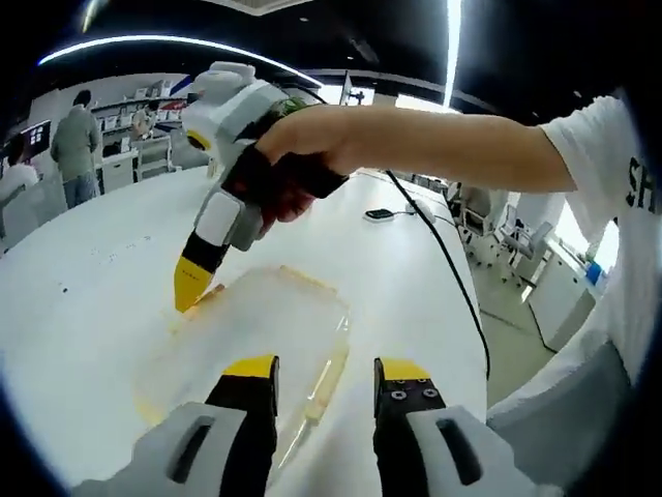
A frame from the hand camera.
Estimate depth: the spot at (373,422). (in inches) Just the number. 6.1
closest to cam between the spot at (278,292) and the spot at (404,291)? spot at (278,292)
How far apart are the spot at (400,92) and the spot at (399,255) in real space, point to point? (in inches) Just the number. 211.4
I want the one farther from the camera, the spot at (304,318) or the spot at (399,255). spot at (399,255)
